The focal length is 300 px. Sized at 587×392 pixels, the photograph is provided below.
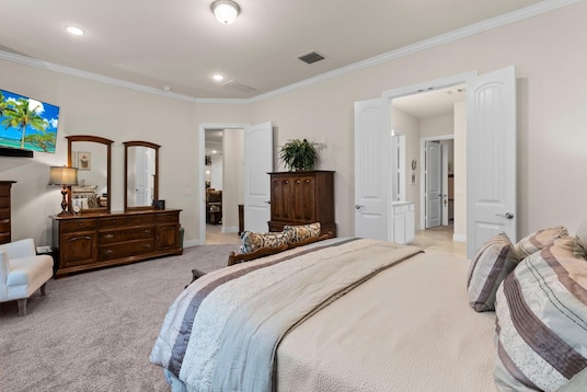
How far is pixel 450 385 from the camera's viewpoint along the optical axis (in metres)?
0.90

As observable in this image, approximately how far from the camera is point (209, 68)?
415 centimetres

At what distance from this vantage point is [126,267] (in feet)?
13.7

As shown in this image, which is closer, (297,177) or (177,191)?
(297,177)

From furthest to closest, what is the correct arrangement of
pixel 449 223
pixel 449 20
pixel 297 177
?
pixel 449 223, pixel 297 177, pixel 449 20

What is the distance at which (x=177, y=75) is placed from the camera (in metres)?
4.37

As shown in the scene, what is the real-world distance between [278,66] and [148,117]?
251cm

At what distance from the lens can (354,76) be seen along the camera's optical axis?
4250mm

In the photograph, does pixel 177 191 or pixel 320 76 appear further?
pixel 177 191

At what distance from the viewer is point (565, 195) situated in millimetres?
2861

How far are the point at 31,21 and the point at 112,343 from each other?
3.21 metres

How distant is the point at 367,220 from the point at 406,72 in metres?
1.94

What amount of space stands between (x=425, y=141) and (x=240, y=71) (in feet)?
17.1

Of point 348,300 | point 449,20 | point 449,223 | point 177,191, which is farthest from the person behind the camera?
point 449,223

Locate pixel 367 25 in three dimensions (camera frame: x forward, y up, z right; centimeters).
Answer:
(314, 181, 78)

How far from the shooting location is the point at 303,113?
4899 millimetres

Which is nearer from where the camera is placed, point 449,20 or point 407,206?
point 449,20

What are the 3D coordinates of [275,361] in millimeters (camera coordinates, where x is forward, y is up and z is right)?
(1080, -579, -66)

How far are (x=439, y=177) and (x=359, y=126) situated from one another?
16.9ft

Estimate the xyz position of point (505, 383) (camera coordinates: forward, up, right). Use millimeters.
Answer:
(867, -505, 571)

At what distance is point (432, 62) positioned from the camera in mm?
3540

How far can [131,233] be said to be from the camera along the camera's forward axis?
4.36 m

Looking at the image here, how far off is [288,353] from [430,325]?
57cm
